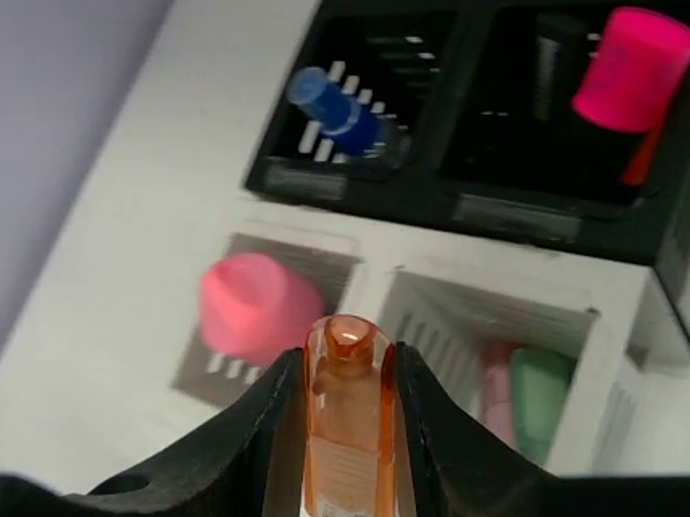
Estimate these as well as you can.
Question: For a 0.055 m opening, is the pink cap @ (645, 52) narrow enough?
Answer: yes

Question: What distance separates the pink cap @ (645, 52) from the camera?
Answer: Looks like 0.188 m.

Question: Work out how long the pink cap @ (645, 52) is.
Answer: Around 0.037 m long.

